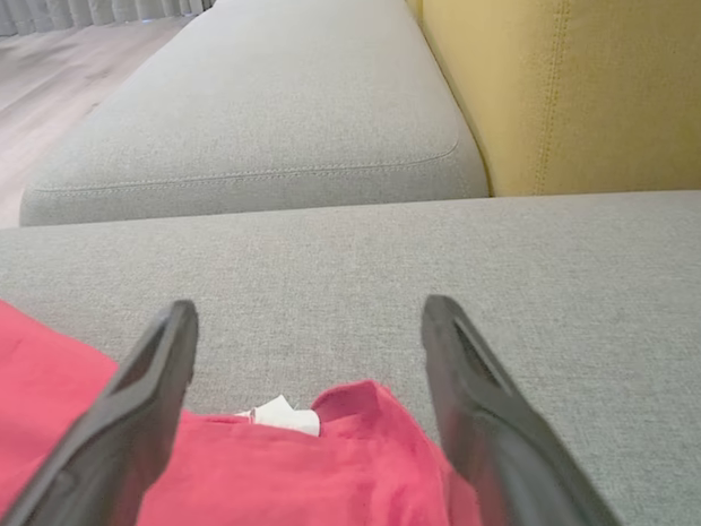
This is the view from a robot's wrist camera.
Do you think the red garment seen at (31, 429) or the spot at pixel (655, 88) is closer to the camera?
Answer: The red garment seen at (31, 429)
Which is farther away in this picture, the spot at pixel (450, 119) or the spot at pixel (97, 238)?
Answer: The spot at pixel (450, 119)
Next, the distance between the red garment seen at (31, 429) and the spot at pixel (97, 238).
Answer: 25.5 cm
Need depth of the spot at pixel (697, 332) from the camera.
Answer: 29.5 cm
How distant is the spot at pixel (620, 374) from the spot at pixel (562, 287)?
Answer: 7.0 cm
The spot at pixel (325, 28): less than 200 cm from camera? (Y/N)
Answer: Y
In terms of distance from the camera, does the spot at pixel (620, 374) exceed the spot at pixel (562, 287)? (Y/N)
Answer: N
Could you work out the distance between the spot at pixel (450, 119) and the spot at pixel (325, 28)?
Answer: 46.2 cm
